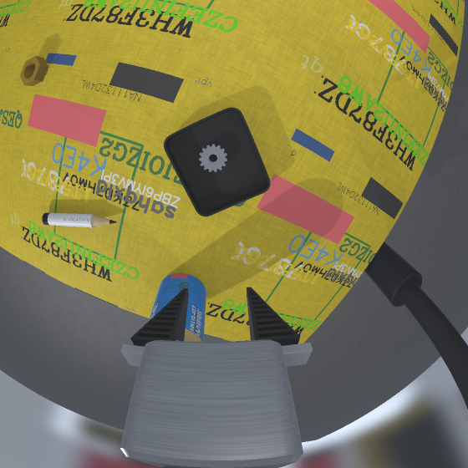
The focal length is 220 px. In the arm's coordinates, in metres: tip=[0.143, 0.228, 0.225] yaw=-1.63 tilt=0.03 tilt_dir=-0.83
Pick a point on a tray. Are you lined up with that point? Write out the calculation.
Tray: at (231, 176)
Where the gripper would land: (218, 220)
Offset right in the image ≈ 0.020 m
Offset up in the image ≈ 0.058 m
Image right, in the arm's axes = (cos(yaw), sin(yaw)) = (cos(-1.63), sin(-1.63)) = (-0.059, -0.998)
Image up, in the arm's axes = (-sin(yaw), cos(yaw)) = (0.998, -0.059)
Move = offset right × image right + offset up × image up = 0.020 × (-0.059, -0.998) + 0.058 × (0.998, -0.059) = (0.057, -0.023) m
Target = tip + move = (0.143, 0.228) + (0.057, -0.023) = (0.200, 0.205) m
Distance to move = √(0.057² + (-0.023)²) = 0.061 m
Lined up (within 0.02 m)? 0.061 ≥ 0.02, so no
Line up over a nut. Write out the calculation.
Nut: at (38, 75)
Where the gripper would land: (218, 220)
Offset right in the image ≈ -0.241 m
Offset up in the image ≈ 0.238 m
Image right, in the arm's axes = (cos(yaw), sin(yaw)) = (cos(-1.63), sin(-1.63)) = (-0.059, -0.998)
Image up, in the arm's axes = (-sin(yaw), cos(yaw)) = (0.998, -0.059)
Move = offset right × image right + offset up × image up = -0.241 × (-0.059, -0.998) + 0.238 × (0.998, -0.059) = (0.252, 0.226) m
Target = tip + move = (0.143, 0.228) + (0.252, 0.226) = (0.395, 0.454) m
Distance to move = √(0.252² + 0.226²) = 0.338 m
Already lined up (within 0.02 m)? 0.338 ≥ 0.02, so no
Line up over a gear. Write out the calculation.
Gear: at (209, 162)
Where the gripper would land: (218, 220)
Offset right in the image ≈ -0.007 m
Offset up in the image ≈ 0.078 m
Image right, in the arm's axes = (cos(yaw), sin(yaw)) = (cos(-1.63), sin(-1.63)) = (-0.059, -0.998)
Image up, in the arm's axes = (-sin(yaw), cos(yaw)) = (0.998, -0.059)
Move = offset right × image right + offset up × image up = -0.007 × (-0.059, -0.998) + 0.078 × (0.998, -0.059) = (0.078, 0.002) m
Target = tip + move = (0.143, 0.228) + (0.078, 0.002) = (0.221, 0.230) m
Distance to move = √(0.078² + 0.002²) = 0.078 m
Already lined up (within 0.02 m)? 0.078 ≥ 0.02, so no
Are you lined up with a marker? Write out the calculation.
Marker: at (74, 220)
Where the gripper would land: (218, 220)
Offset right in the image ≈ -0.203 m
Offset up in the image ≈ 0.021 m
Image right, in the arm's axes = (cos(yaw), sin(yaw)) = (cos(-1.63), sin(-1.63)) = (-0.059, -0.998)
Image up, in the arm's axes = (-sin(yaw), cos(yaw)) = (0.998, -0.059)
Move = offset right × image right + offset up × image up = -0.203 × (-0.059, -0.998) + 0.021 × (0.998, -0.059) = (0.033, 0.201) m
Target = tip + move = (0.143, 0.228) + (0.033, 0.201) = (0.176, 0.429) m
Distance to move = √(0.033² + 0.201²) = 0.204 m
Lined up (within 0.02 m)? 0.204 ≥ 0.02, so no
